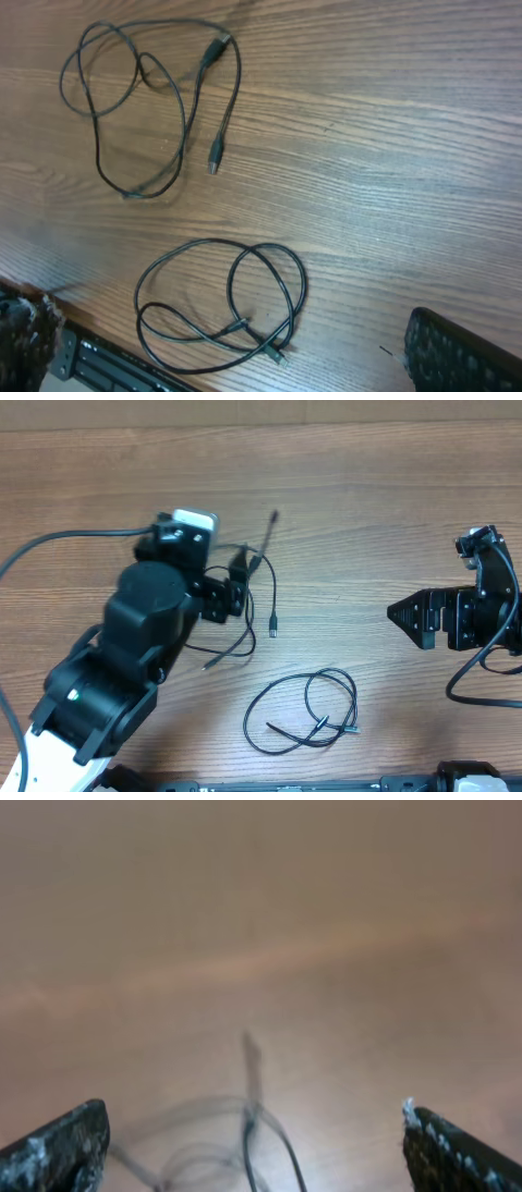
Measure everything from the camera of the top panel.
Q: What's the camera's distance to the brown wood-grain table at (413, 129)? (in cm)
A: 35.8 centimeters
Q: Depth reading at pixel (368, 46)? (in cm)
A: 38.1 centimeters
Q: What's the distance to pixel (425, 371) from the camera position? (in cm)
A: 8.9 centimeters
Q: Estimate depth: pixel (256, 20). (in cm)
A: 43.3 centimeters
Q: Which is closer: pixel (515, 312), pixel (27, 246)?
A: Pixel (515, 312)
